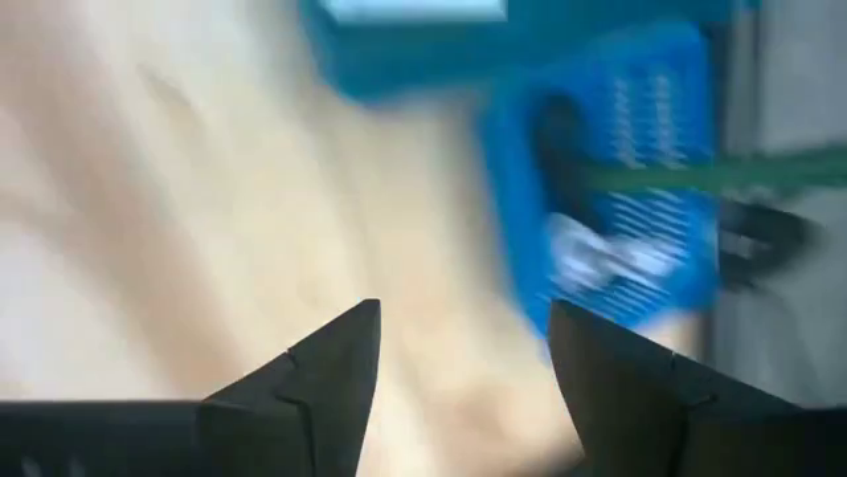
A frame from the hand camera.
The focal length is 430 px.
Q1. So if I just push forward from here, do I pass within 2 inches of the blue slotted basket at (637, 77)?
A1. No

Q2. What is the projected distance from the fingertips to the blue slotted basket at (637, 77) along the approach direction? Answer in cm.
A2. 13.7 centimetres

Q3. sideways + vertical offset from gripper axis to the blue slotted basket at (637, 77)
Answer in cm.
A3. 9.7 centimetres to the right; 5.8 centimetres up

